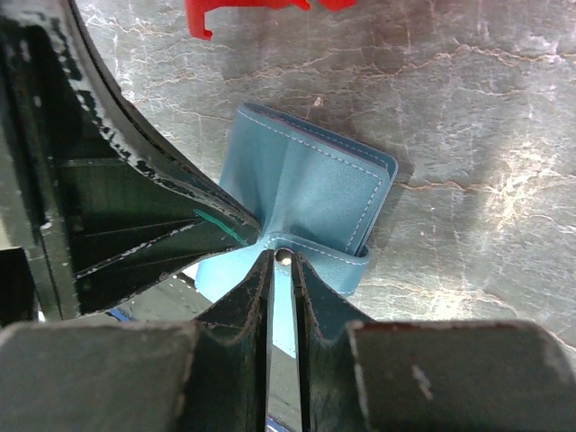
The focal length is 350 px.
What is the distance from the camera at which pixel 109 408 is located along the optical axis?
29 mm

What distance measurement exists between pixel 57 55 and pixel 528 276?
0.541 feet

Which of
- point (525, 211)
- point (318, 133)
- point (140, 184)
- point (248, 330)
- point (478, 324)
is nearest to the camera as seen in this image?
point (478, 324)

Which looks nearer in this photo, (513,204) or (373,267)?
(513,204)

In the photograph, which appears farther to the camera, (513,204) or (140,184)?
(513,204)

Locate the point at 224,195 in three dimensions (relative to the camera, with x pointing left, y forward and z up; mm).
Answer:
(25, 142, 9)

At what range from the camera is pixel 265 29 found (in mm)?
159

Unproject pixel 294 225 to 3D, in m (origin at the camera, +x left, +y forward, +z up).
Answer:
(-0.004, 0.157, -0.004)

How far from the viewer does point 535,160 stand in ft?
0.416

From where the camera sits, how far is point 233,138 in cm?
16.1

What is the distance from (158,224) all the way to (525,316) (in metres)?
0.148

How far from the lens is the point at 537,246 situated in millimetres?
133

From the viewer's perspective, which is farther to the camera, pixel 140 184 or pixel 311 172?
pixel 311 172

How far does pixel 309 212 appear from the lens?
0.497ft

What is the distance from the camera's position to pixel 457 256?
147 mm

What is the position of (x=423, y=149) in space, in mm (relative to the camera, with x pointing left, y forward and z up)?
(-56, 142, 27)

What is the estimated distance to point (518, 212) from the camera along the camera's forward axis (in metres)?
0.133

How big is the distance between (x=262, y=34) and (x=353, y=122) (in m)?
0.059

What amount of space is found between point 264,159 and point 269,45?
5.3cm

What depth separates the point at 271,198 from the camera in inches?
6.25

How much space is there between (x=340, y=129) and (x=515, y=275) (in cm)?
9.3

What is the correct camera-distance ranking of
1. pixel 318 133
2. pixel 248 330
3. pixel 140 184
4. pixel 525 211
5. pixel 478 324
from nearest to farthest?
pixel 478 324 → pixel 248 330 → pixel 140 184 → pixel 525 211 → pixel 318 133

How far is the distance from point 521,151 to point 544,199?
20 millimetres
